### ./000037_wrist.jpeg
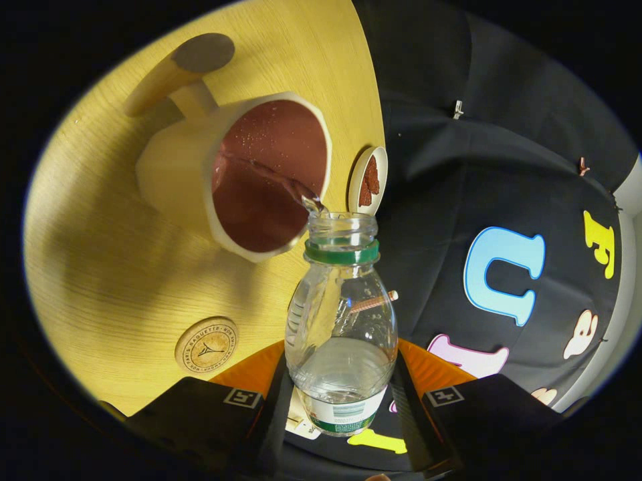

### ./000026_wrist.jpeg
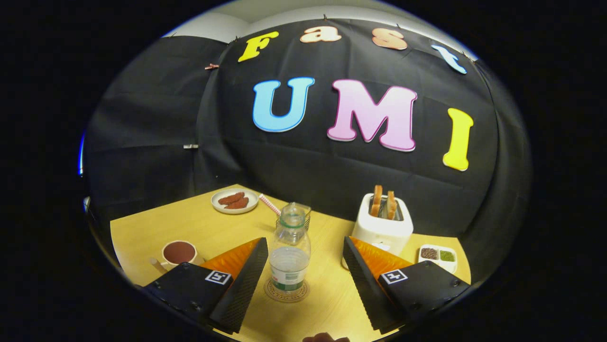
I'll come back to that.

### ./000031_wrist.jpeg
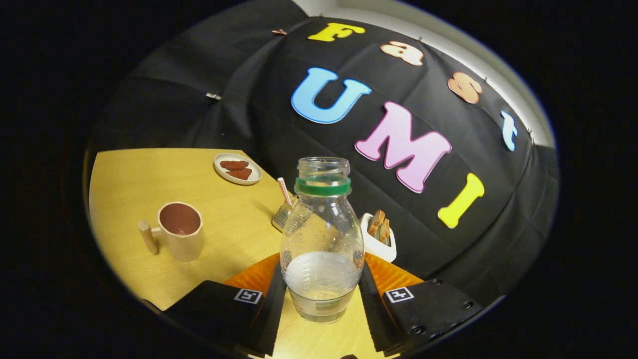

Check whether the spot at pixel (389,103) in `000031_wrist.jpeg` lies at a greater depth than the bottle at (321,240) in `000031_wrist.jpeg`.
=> yes
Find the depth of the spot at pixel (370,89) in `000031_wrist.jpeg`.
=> ~21.8 inches
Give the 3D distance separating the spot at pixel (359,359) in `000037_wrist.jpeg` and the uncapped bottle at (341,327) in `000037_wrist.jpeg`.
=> ~0.8 inches
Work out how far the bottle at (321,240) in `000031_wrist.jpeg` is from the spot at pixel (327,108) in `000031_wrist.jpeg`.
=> ~26.5 inches
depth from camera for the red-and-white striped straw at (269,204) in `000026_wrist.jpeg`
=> ~14.5 inches
